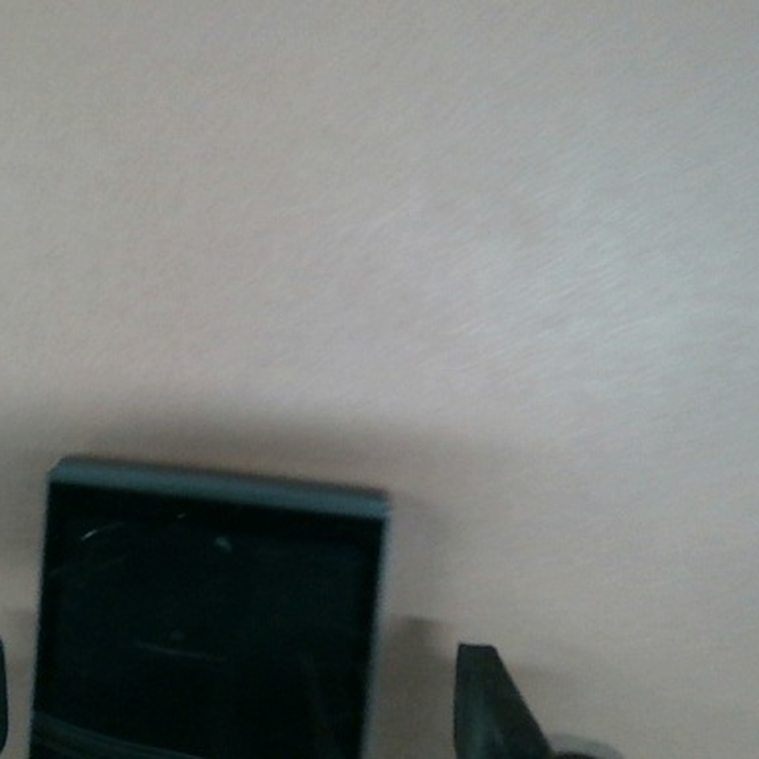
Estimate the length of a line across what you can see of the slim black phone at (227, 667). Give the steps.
Actual size ~ 6.6 cm
Edges: (38, 652), (371, 679)
Size in the image = sqrt((371 - 38)**2 + (679 - 652)**2) = 334 px
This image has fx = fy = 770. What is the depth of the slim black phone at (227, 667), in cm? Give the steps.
Distance = focal length * actual size / size in the image = 770 * 6.6 / 334 = 15.2 cm
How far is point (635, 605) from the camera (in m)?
0.17
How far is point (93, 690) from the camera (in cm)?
15.1
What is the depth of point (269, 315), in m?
0.17
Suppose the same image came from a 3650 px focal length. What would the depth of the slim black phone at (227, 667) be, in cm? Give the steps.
Distance = focal length * actual size / size in the image = 3650 * 6.6 / 334 = 72.1 cm
